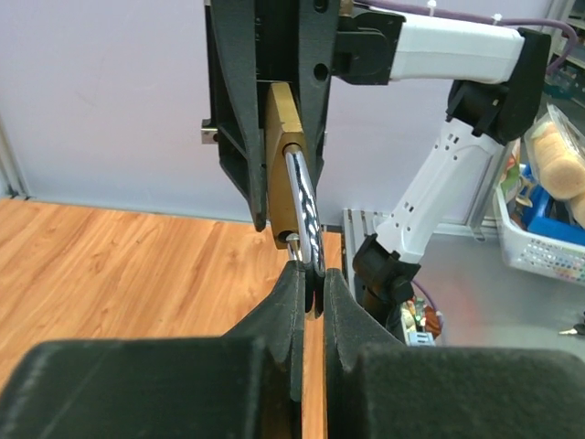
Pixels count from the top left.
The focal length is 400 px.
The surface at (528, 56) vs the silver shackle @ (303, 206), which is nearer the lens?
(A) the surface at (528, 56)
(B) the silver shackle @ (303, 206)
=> B
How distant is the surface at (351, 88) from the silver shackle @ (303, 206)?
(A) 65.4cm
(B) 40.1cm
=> A
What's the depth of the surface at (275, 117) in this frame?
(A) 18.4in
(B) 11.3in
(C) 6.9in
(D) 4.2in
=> C
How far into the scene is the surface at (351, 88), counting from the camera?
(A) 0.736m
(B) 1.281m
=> A
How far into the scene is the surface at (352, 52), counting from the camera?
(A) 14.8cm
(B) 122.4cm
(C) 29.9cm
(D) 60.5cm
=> C
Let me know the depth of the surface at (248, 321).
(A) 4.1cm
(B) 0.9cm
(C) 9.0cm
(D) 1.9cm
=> C
